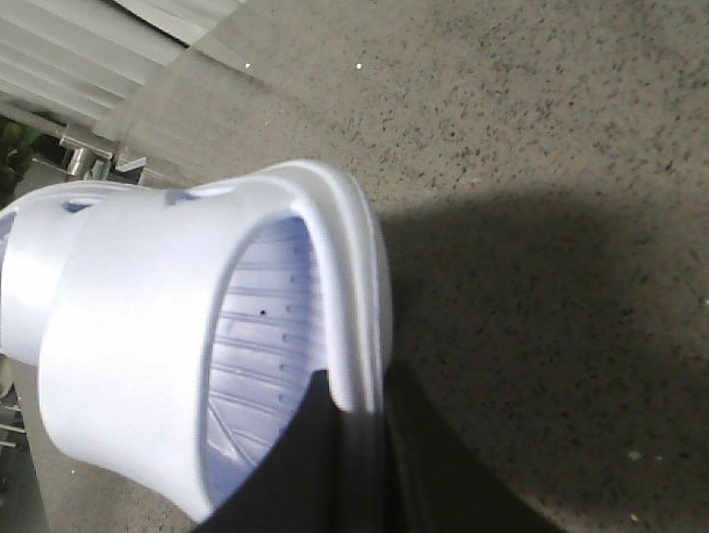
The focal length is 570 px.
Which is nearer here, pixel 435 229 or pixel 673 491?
pixel 673 491

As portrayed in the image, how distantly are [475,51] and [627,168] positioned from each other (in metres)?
0.121

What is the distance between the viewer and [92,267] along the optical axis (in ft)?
0.492

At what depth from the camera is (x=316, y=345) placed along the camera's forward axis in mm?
146

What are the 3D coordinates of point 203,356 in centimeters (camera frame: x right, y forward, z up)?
(-3.2, 12.4, -1.9)

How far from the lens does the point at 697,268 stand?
16.5 cm

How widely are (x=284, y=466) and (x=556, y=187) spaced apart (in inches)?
6.72

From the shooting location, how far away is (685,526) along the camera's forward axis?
0.147m

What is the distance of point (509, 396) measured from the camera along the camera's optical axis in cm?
20.2

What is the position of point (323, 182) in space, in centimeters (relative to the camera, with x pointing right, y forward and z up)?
(-0.7, 13.1, 1.9)

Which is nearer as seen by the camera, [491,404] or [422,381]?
[491,404]

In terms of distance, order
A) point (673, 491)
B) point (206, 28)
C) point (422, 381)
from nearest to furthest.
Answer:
point (673, 491) < point (422, 381) < point (206, 28)

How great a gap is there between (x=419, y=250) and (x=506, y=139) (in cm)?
6.4

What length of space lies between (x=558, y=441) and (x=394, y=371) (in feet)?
0.319

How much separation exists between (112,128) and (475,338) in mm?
1214

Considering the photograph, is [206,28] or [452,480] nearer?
[452,480]

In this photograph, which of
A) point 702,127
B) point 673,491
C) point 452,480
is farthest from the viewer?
point 702,127

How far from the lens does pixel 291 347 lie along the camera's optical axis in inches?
5.92

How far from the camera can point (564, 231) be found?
206 mm

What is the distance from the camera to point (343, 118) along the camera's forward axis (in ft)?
1.240

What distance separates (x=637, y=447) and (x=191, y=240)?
0.442ft

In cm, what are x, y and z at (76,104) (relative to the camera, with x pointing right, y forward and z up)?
(-67.7, 140.0, 39.5)

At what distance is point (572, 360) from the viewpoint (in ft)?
0.615
